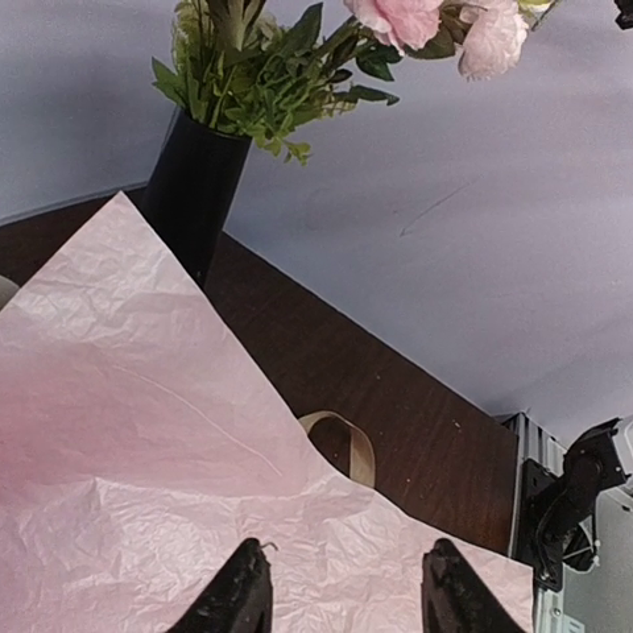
fingertips → the beige ribbon ... 35 cm
the black vase depth along approach from the gripper tips ... 32 cm
sideways move to the black vase ... 14 cm left
vertical fingertip jog to the black vase in wrist frame ... 5 cm up
